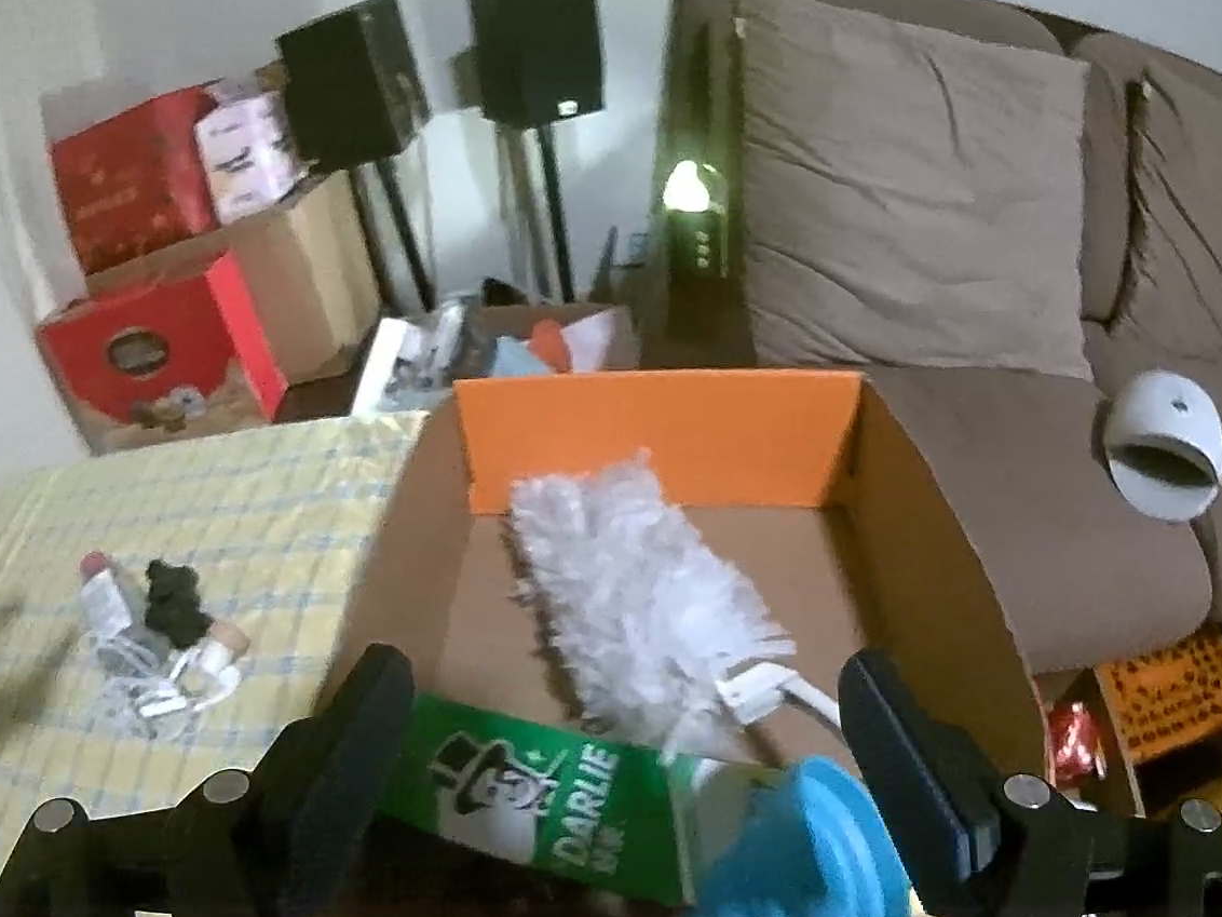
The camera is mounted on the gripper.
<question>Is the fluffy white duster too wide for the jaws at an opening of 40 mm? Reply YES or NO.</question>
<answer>YES.</answer>
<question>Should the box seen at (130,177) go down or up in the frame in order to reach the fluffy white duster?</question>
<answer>down</answer>
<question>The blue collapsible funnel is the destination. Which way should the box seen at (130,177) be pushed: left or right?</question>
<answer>right</answer>
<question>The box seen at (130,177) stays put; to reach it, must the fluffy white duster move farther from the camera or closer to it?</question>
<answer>farther</answer>
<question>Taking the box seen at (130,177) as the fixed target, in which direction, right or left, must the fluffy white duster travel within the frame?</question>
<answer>left</answer>
